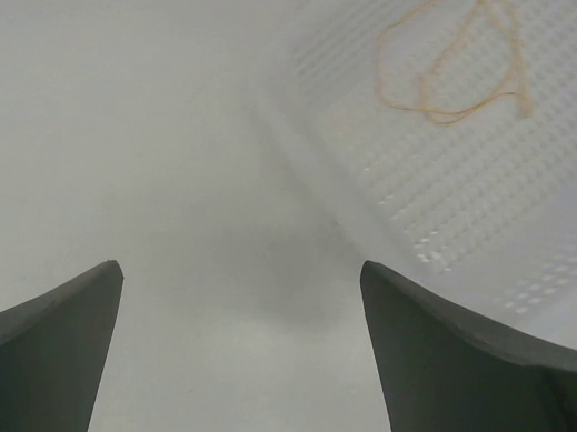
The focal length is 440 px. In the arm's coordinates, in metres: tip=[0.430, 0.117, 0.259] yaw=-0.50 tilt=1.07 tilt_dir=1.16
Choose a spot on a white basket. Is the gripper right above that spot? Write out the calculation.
White basket: pixel (476, 207)
Where the gripper would land: (288, 297)
Offset right in the image ≈ 0.167 m
Offset up in the image ≈ 0.076 m
Image right, in the arm's axes = (cos(yaw), sin(yaw)) = (cos(-0.50), sin(-0.50)) = (0.878, -0.479)
Image up, in the arm's axes = (-sin(yaw), cos(yaw)) = (0.479, 0.878)
Move = offset right · image right + offset up · image up = 0.167 · (0.878, -0.479) + 0.076 · (0.479, 0.878) = (0.183, -0.013) m
New position = tip + move = (0.430, 0.117) + (0.183, -0.013) = (0.613, 0.104) m
Length of the move = √(0.183² + (-0.013)²) = 0.183 m
Lined up (within 0.02 m)? 0.183 ≥ 0.02, so no
